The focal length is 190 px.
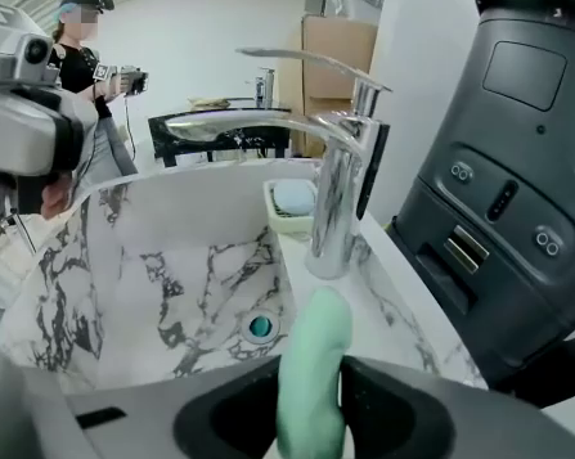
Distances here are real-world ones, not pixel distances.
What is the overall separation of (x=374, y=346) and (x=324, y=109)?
27.59 inches

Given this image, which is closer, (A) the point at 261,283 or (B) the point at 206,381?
(B) the point at 206,381

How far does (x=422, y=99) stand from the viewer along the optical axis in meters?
0.49

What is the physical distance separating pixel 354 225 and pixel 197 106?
954mm

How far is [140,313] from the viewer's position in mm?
282

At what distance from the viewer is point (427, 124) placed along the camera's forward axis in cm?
54.2

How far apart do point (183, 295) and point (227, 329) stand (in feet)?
0.35

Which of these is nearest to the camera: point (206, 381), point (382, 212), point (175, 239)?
point (206, 381)

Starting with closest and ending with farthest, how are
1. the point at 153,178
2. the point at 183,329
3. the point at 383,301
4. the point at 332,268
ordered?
the point at 383,301
the point at 332,268
the point at 183,329
the point at 153,178

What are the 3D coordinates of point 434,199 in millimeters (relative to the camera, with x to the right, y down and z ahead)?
(365, -89, 412)

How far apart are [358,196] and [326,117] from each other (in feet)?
0.20

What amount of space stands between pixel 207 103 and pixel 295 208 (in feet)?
2.66

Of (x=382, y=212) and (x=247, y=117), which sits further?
(x=382, y=212)

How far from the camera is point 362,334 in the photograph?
0.465 feet

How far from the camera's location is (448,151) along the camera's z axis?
0.36 metres

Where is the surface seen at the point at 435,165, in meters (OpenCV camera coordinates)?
(0.365, -0.180, 0.408)

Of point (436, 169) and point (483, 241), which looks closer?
point (483, 241)

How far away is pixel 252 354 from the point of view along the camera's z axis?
0.24 meters

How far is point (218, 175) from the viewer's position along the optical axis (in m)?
0.33

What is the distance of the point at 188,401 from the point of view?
51mm

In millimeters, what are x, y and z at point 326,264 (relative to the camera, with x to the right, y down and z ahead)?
(38, 34, 189)

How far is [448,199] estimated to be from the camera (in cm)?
36.9
